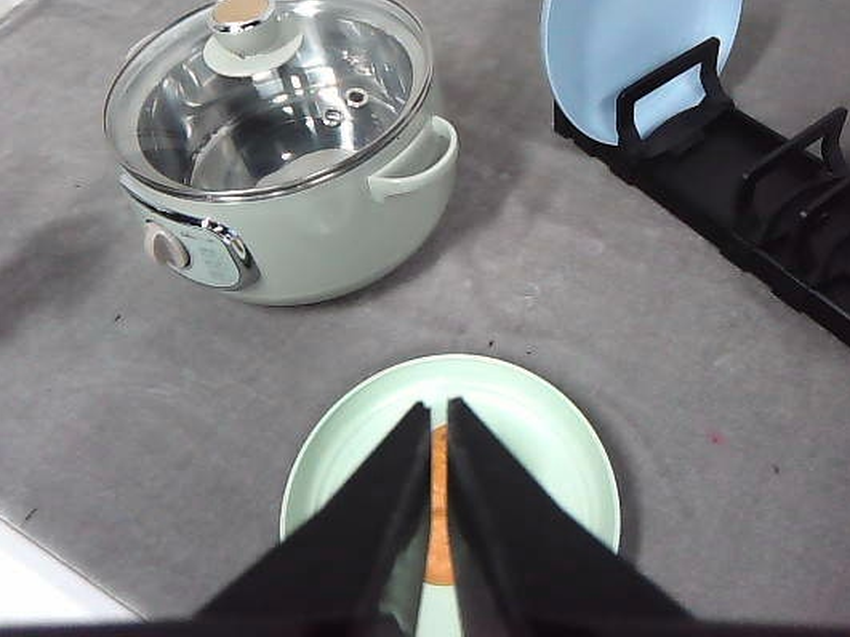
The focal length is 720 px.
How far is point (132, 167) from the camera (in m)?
0.49
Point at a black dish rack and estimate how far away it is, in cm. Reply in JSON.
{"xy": [809, 216], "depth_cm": 47.1}
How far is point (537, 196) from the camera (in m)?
0.60
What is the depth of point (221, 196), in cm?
46.3
